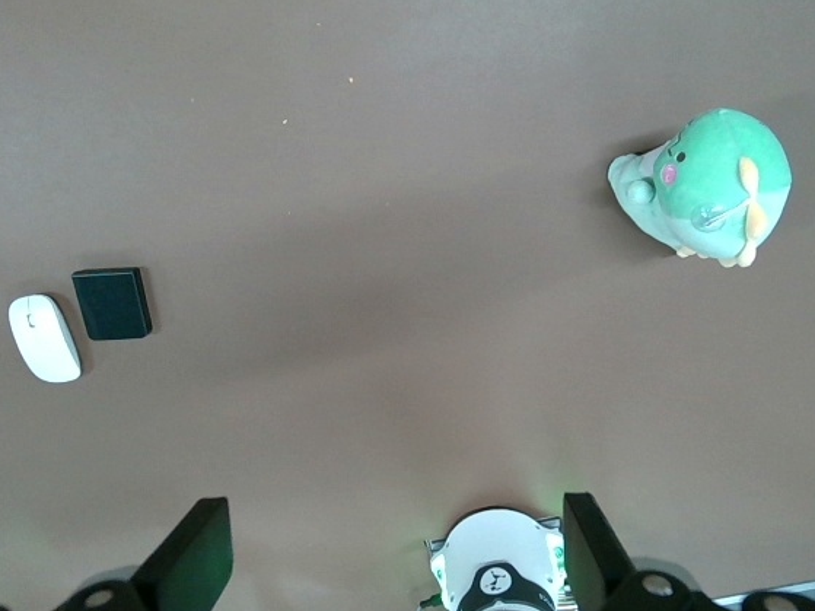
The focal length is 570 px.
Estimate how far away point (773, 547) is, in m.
0.782
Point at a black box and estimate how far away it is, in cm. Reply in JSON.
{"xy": [111, 305], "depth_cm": 65.1}
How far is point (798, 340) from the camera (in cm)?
67.9
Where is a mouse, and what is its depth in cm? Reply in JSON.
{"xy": [44, 336], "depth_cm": 66.1}
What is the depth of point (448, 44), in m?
0.573
